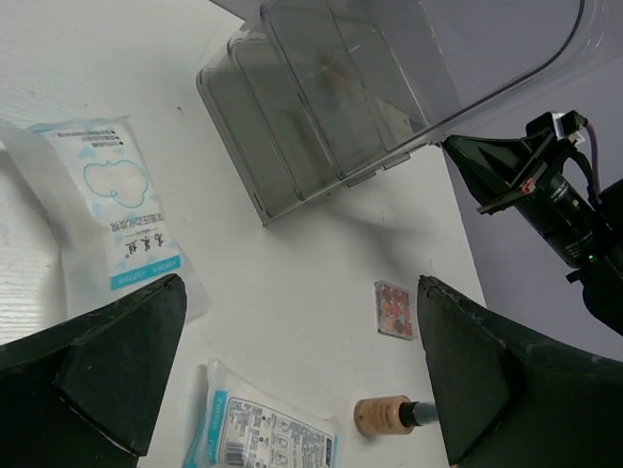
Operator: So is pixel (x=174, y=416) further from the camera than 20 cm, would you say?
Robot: yes
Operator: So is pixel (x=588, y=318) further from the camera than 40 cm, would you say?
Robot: yes
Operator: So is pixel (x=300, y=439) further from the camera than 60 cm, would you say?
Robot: no
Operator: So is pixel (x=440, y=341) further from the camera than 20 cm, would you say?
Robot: no
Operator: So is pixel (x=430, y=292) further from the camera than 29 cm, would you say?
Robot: no
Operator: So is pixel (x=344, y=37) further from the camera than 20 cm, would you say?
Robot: yes
